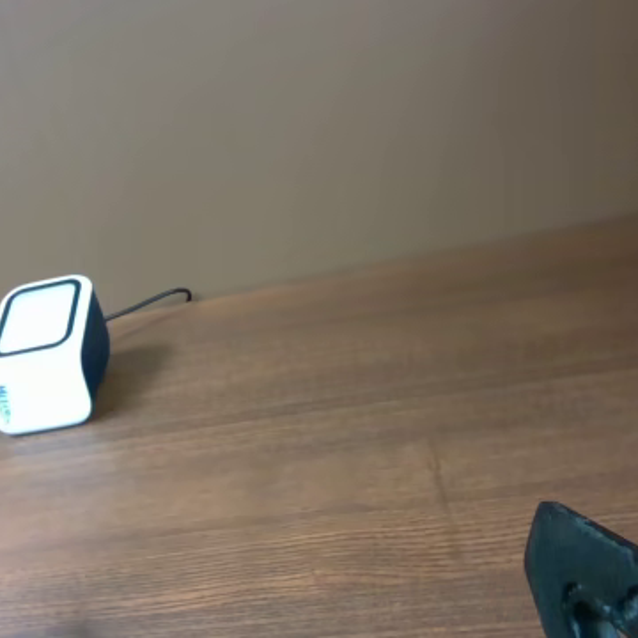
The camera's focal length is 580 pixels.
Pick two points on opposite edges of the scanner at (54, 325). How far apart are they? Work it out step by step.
Actual size ≈ 11.4 cm
Edges: (12, 289), (105, 369)
Size in the image = √((105 − 12)² + (369 − 289)²) = 123 px
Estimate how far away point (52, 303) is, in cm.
50.0
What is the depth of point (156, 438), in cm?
43.1
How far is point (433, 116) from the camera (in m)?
0.54
